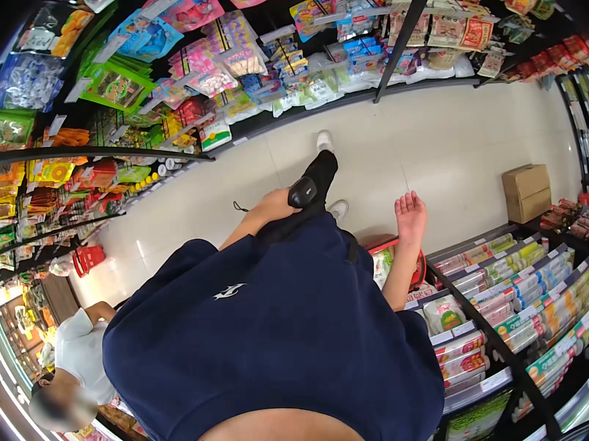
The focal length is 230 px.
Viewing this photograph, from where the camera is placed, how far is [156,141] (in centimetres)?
107.8

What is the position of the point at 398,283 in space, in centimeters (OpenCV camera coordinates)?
(23.7, 14.2, 46.6)

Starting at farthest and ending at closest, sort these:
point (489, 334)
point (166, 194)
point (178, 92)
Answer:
point (166, 194)
point (178, 92)
point (489, 334)

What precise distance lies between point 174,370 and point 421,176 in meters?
1.52

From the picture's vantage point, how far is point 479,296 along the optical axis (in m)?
0.72

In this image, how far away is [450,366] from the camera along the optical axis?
22.55 inches

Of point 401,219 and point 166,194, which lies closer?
point 401,219

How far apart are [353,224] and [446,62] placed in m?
1.22

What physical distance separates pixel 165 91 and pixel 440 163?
1556mm

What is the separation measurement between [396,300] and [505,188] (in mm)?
1506

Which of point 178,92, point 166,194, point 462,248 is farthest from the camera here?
point 166,194

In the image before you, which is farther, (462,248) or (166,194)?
(166,194)

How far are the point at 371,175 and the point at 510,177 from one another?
1.05 metres

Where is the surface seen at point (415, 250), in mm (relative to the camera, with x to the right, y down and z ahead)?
(281, 66, 473)

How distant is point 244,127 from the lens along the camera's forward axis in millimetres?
1349

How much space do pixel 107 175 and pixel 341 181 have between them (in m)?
1.52

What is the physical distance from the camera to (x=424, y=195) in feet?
4.25

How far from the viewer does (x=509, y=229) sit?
111.9 centimetres

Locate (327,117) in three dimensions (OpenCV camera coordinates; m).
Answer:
(0.210, -0.671, 1.349)

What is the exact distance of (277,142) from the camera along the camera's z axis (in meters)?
1.44

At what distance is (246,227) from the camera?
502mm

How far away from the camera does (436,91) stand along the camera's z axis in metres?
1.09
